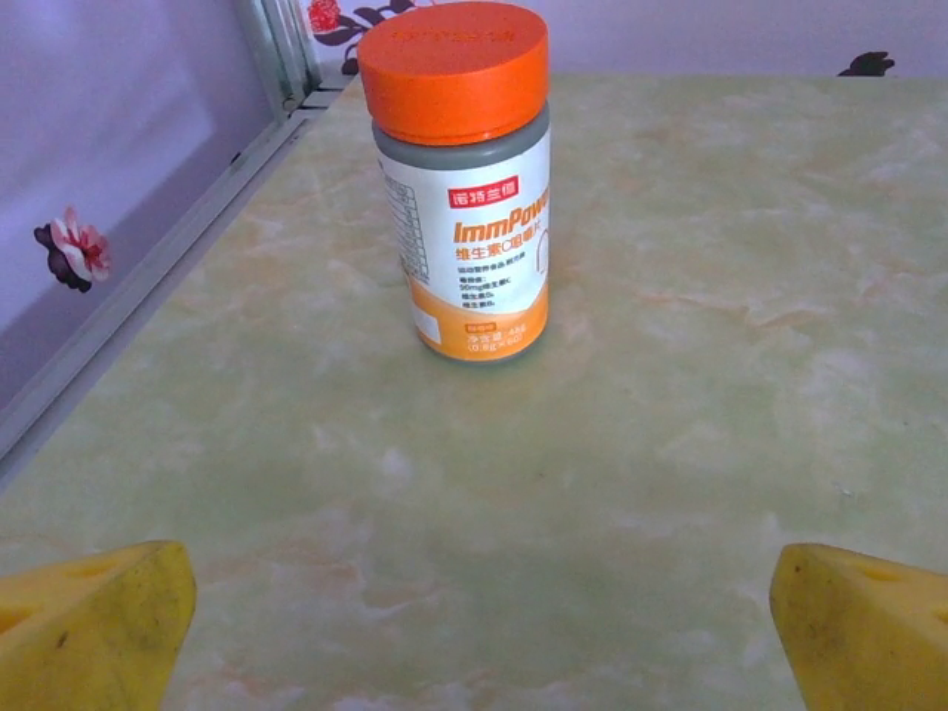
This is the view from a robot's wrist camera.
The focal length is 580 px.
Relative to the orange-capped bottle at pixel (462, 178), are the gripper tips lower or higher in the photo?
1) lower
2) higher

1

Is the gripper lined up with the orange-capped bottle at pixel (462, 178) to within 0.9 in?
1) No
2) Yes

1

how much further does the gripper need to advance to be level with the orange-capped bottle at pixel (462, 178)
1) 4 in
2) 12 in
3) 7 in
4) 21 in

1

